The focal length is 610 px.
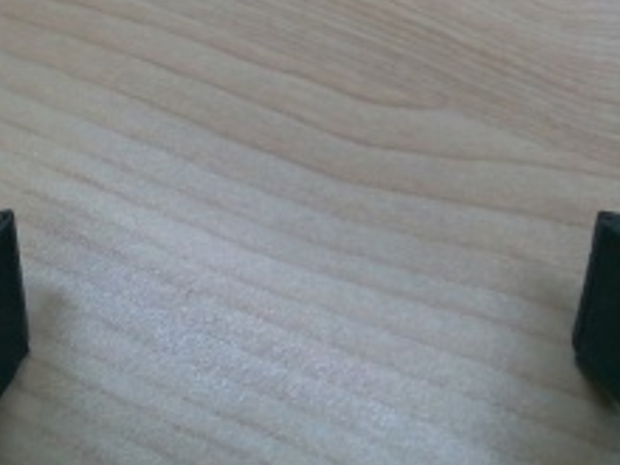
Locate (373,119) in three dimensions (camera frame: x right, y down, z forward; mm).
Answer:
(12, -22, 121)

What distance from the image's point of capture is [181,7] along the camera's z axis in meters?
0.129

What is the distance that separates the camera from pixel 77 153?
0.112 m

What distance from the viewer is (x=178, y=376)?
0.098 meters

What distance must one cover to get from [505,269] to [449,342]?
17 mm

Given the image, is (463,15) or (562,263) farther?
(463,15)

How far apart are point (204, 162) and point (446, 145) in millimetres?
47

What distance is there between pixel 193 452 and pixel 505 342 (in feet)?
0.175

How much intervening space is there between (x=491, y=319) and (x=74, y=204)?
7.6 centimetres

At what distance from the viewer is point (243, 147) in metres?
0.116

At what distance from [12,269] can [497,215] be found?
82 millimetres

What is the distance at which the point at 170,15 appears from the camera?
128 mm

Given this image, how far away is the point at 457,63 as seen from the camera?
5.06 inches

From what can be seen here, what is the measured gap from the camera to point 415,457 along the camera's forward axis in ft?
0.317

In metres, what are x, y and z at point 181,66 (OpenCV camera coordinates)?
(-0.026, -0.034, 0.122)

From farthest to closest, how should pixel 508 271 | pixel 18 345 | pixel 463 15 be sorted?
pixel 463 15 > pixel 508 271 > pixel 18 345

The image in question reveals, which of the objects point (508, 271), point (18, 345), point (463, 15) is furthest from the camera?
point (463, 15)

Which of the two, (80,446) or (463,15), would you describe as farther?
(463,15)

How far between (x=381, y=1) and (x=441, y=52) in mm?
18

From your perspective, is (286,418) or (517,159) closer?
(286,418)

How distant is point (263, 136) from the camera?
4.61 inches

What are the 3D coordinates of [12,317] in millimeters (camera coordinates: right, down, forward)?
(-40, 11, 78)

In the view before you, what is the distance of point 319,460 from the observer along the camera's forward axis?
0.312ft
